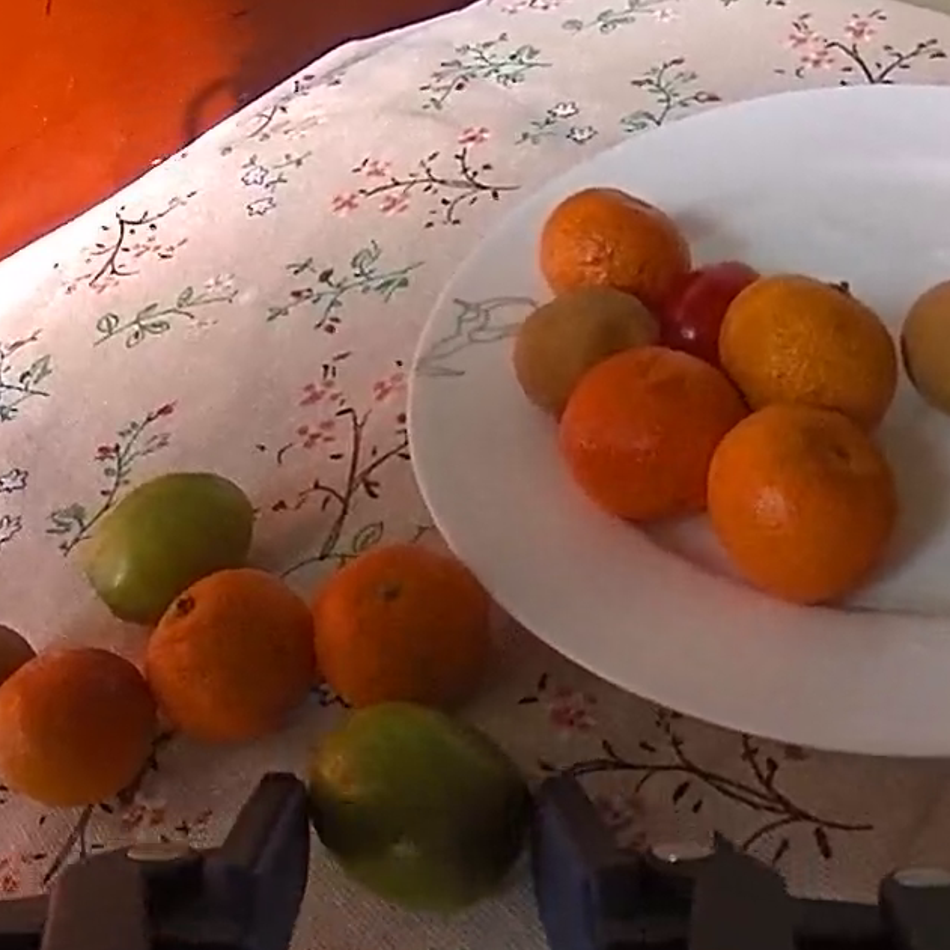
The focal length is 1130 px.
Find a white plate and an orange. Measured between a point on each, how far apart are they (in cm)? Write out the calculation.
White plate: pixel (884, 190), depth ≈ 25.2 cm
Orange: pixel (651, 414), depth ≈ 18.9 cm
Gap in the image plane ≈ 10.1 cm
Depth gap = 25.2 - 18.9 = 6.3 cm
Total distance = √(gap in the image plane² + depth gap²) = √(10.1² + 6.3²) = 11.9 cm
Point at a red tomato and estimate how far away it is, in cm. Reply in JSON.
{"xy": [700, 298], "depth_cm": 21.6}
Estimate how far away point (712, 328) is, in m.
0.212
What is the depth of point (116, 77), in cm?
37.6
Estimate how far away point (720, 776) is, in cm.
16.7
